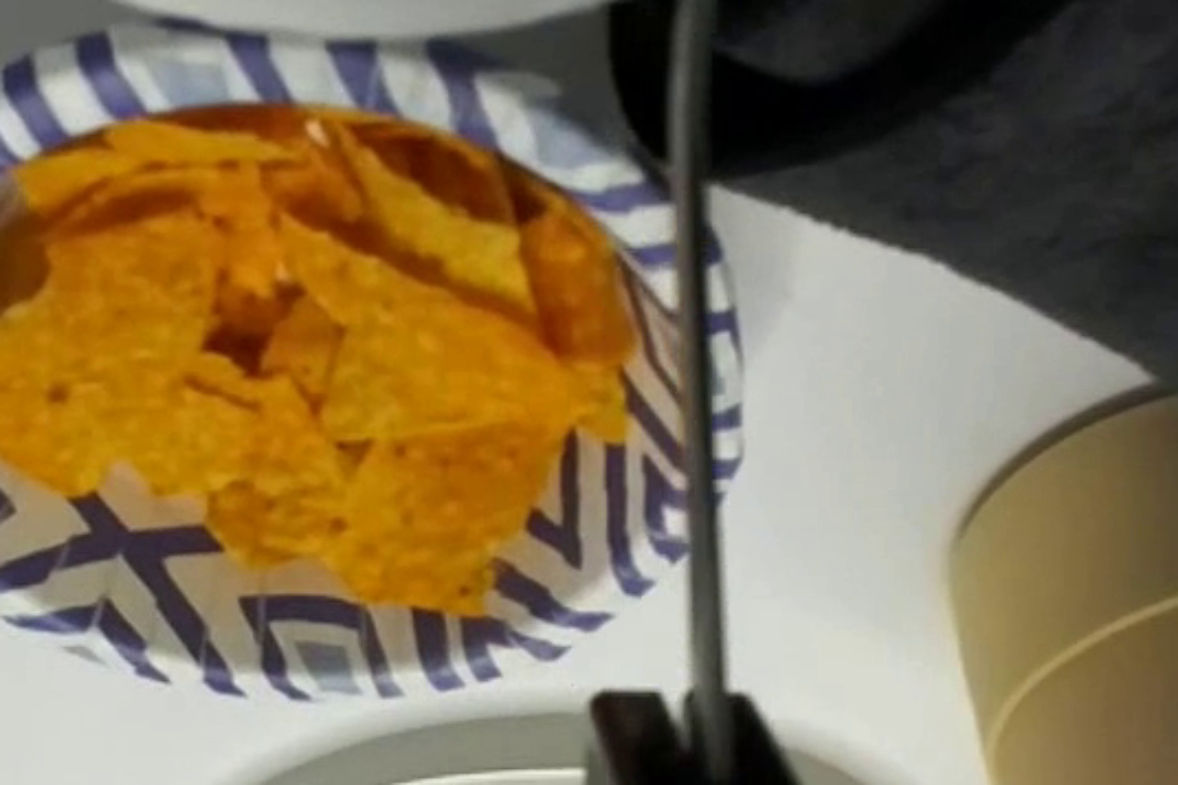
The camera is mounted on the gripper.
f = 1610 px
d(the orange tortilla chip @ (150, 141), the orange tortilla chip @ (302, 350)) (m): 0.047
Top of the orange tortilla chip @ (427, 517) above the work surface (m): 0.038
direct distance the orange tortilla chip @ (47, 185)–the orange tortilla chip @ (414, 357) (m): 0.064
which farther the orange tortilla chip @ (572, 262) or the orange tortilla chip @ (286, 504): orange tortilla chip @ (286, 504)
